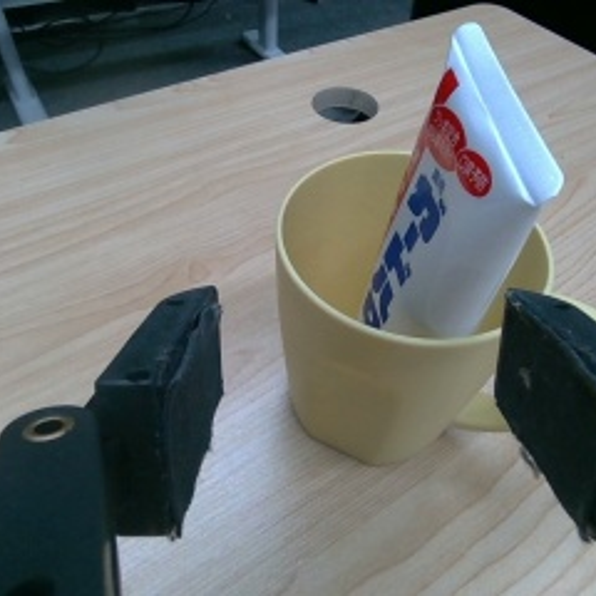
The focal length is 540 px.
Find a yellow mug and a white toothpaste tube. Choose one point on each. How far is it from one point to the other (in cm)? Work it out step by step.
Yellow mug: at (386, 386), depth ≈ 16.3 cm
White toothpaste tube: at (485, 177), depth ≈ 10.9 cm
Offset across the image ≈ 5.2 cm
Depth offset = 16.3 - 10.9 = 5.4 cm
Distance = √(offset across the image² + depth offset²) = √(5.2² + 5.4²) = 7.5 cm
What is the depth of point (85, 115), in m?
0.370
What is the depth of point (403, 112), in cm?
39.8
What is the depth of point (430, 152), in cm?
13.4
